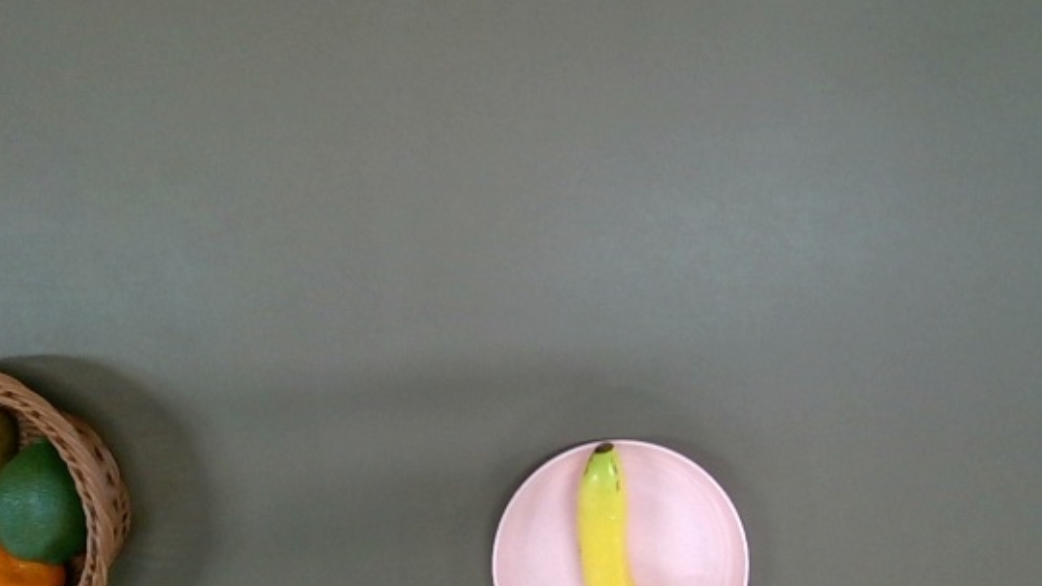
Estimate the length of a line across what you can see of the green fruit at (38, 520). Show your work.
Actual span ≈ 8.2 cm
Opposite edges: (14, 457), (55, 563)
Span in the image = √((55 - 14)² + (563 - 457)²) = 114 px
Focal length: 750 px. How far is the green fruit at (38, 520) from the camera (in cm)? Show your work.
Depth = focal length · actual span / span in the image = 750 · 8.2 / 114 = 53.9 cm
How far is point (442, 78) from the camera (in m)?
0.563
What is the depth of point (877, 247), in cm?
57.0
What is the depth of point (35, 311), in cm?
58.1
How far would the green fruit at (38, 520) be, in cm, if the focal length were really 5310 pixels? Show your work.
Depth = focal length · actual span / span in the image = 5310 · 8.2 / 114 = 381.9 cm
